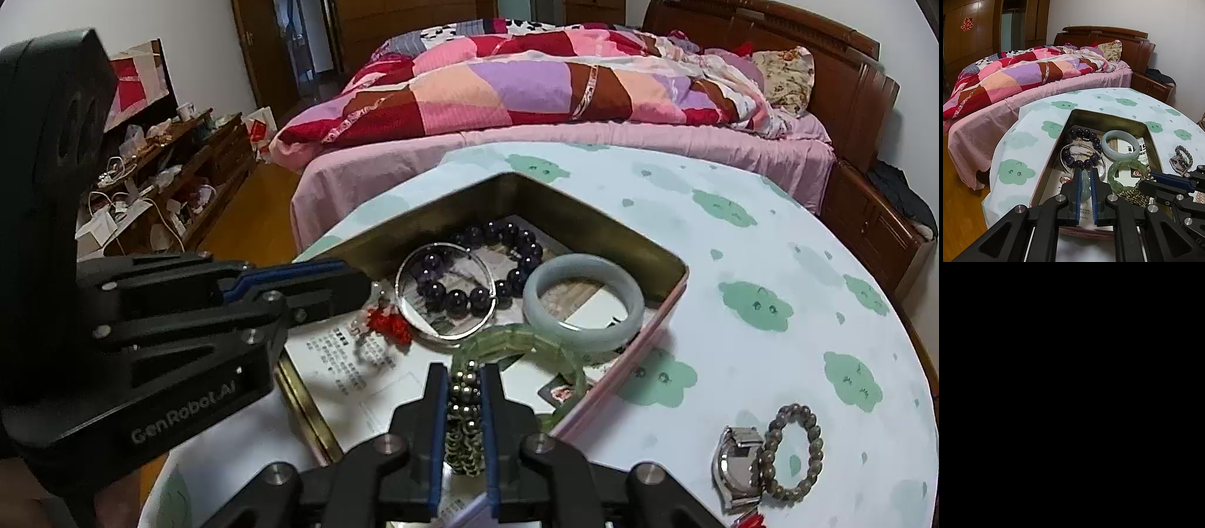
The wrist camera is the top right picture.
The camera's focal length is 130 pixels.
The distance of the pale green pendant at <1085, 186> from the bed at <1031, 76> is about 82.5 centimetres.
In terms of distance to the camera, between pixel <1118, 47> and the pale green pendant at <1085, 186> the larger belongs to pixel <1118, 47>.
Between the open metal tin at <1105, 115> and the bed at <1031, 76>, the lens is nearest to the open metal tin.
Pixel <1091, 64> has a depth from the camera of 118.6 centimetres.
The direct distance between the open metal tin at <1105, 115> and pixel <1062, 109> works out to 11.6 centimetres.
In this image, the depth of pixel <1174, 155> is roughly 21.5 centimetres.
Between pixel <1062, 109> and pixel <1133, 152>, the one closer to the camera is pixel <1133, 152>.
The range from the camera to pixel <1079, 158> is 20.6 centimetres.
